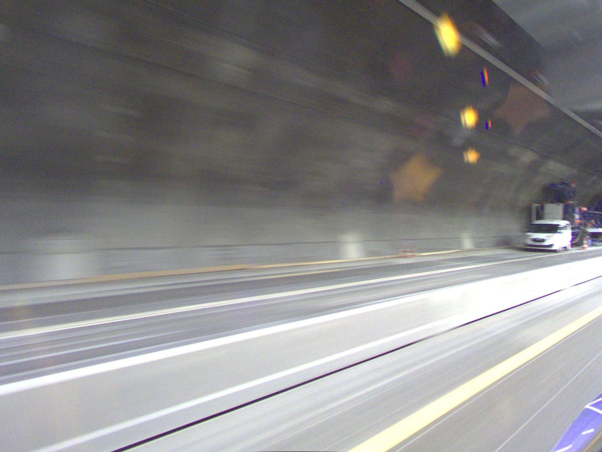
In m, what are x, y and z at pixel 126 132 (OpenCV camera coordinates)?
(-4.27, -2.20, 9.09)

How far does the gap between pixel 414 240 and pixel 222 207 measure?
34.4ft

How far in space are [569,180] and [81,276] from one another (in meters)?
31.6

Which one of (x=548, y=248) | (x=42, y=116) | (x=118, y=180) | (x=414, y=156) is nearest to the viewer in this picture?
(x=42, y=116)

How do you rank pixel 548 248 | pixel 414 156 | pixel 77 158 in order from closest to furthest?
pixel 77 158
pixel 414 156
pixel 548 248

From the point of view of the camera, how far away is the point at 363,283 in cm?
926

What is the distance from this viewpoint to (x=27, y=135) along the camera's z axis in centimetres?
791

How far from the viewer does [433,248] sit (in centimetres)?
1902

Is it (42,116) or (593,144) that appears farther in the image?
(593,144)

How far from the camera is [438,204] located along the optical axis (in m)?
19.4

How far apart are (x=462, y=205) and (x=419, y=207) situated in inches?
168

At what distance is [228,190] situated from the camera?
11421 millimetres

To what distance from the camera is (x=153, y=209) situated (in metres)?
10.0

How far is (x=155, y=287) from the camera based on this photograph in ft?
27.6

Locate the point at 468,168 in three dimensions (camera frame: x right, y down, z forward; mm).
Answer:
(8799, -2903, 19598)

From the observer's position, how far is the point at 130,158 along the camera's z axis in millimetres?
9363

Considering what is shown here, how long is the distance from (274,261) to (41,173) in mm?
6868

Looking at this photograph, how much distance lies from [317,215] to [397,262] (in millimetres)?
3569

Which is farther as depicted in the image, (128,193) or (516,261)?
(516,261)

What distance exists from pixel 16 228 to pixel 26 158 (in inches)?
57.6

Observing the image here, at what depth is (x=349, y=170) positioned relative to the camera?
14.4m

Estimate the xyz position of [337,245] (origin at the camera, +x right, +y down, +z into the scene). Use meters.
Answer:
(1.43, 0.74, 14.61)

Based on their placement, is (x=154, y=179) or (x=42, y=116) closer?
(x=42, y=116)
